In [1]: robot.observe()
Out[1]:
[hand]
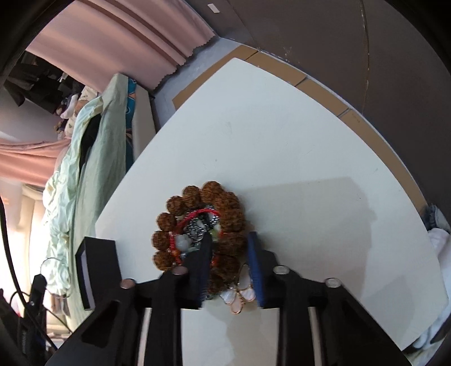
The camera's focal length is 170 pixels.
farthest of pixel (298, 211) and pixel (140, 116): pixel (140, 116)
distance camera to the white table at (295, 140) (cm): 12
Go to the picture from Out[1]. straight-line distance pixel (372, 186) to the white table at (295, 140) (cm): 7
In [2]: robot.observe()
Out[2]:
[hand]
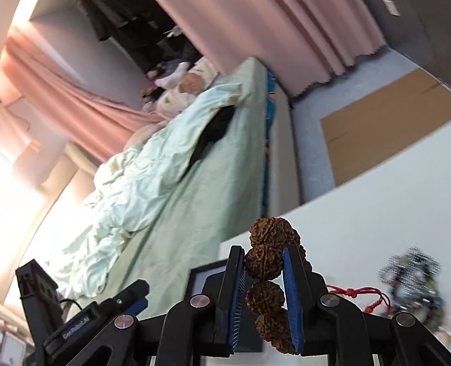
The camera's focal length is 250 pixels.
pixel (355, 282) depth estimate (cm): 23
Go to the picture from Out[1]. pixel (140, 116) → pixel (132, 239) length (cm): 90
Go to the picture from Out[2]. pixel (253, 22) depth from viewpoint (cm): 132
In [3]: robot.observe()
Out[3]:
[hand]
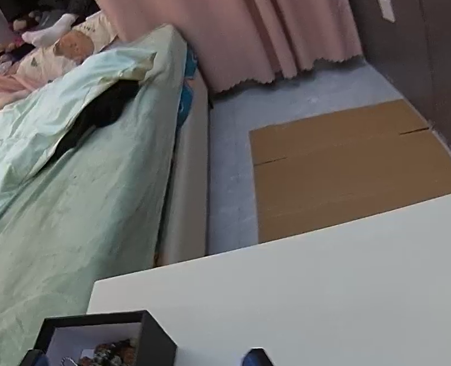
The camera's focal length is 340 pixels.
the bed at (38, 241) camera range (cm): 47
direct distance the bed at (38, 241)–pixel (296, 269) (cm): 39
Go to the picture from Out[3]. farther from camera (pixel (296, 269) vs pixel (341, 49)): pixel (341, 49)
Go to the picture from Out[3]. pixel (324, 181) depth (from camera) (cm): 103
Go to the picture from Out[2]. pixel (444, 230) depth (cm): 18
